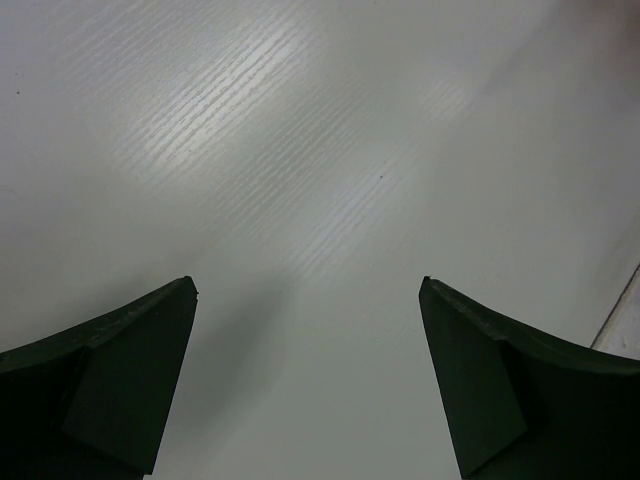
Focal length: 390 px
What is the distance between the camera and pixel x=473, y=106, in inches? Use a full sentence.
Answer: Pixel x=473, y=106 sits 11.1 inches from the camera.
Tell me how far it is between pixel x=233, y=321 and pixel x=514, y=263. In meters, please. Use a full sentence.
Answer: In the real scene, pixel x=233, y=321 and pixel x=514, y=263 are separated by 0.239 meters, point to point.
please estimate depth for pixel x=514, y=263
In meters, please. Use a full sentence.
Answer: Pixel x=514, y=263 lies at roughly 0.326 meters from the camera.
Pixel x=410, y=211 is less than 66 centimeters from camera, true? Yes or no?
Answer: yes
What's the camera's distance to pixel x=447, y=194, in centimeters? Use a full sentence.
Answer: Pixel x=447, y=194 appears at a camera distance of 28.0 centimeters.
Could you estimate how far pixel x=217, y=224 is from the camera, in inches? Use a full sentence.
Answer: In camera coordinates, pixel x=217, y=224 has a depth of 8.0 inches.
